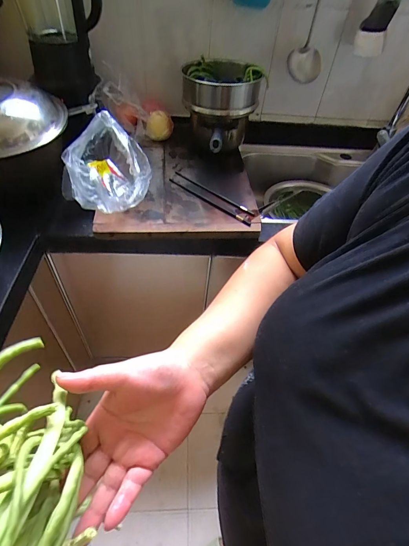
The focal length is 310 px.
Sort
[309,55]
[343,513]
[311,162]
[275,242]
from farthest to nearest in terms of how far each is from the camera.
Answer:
[311,162]
[309,55]
[275,242]
[343,513]

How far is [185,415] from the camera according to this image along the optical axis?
0.259m

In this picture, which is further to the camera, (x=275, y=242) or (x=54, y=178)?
(x=54, y=178)

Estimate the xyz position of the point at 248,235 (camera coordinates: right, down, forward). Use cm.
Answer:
(10.3, -8.8, 71.6)

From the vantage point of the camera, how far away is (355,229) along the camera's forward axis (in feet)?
0.797

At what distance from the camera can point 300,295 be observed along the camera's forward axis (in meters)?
0.253

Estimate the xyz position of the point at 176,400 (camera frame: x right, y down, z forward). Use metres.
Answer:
(-0.024, 0.109, 0.260)

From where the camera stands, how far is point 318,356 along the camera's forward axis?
0.707 feet

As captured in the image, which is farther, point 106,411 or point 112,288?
point 112,288

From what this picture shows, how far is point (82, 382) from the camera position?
9.45 inches

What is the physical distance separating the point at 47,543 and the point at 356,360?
0.692 feet

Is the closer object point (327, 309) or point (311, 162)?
point (327, 309)

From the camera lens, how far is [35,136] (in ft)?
2.298

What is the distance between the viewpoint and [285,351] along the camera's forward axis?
9.39 inches

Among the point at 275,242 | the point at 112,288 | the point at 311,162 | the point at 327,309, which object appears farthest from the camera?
the point at 112,288

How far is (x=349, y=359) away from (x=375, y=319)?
0.100 ft

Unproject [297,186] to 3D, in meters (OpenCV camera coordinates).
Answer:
(0.328, -0.305, 1.076)

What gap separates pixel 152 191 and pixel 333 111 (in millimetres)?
759

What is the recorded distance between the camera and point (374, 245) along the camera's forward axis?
21.7 cm

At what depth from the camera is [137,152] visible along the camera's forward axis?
74.0 cm

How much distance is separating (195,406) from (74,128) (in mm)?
775

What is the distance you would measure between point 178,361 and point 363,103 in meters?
1.218

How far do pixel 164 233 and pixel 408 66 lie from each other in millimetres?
1062
